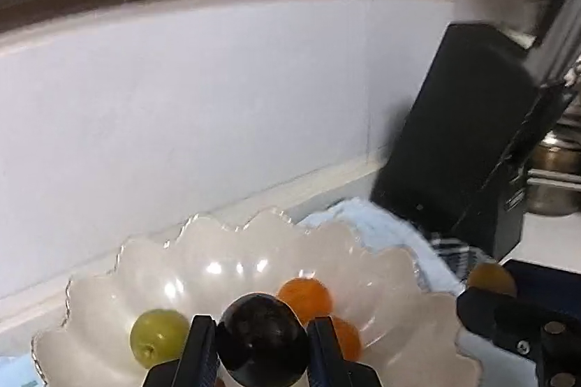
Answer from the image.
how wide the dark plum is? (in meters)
Roughly 0.025 m.
